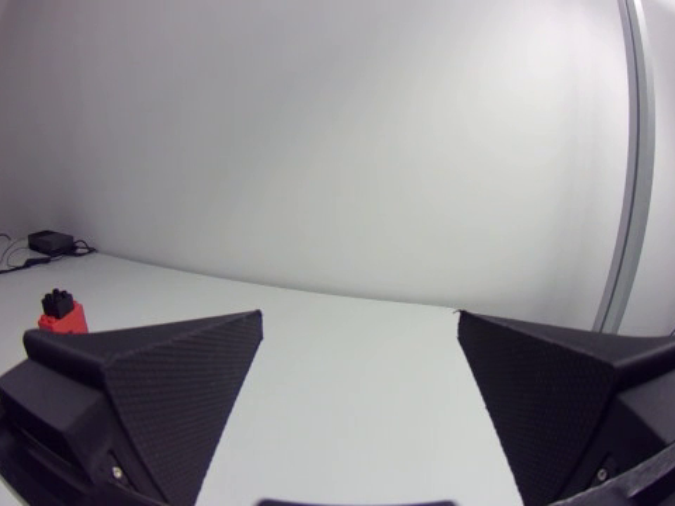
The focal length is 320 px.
How far is the spot at (326, 158) from where the picture was taken?
(A) 0.742 m (B) 1.515 m
(A)
Could you figure out which of the spot at (293, 207) and the spot at (418, 325) is farther away?
(A) the spot at (293, 207) (B) the spot at (418, 325)
(A)
How far is the spot at (300, 201) from where the picture was taken?
(A) 0.780 m (B) 1.198 m
(A)
Farther one, the spot at (367, 371) or the spot at (623, 122)?
(A) the spot at (623, 122) (B) the spot at (367, 371)
(A)
Check: the spot at (293, 115) nearer than 1.6 m to camera?
(A) No (B) Yes
(B)
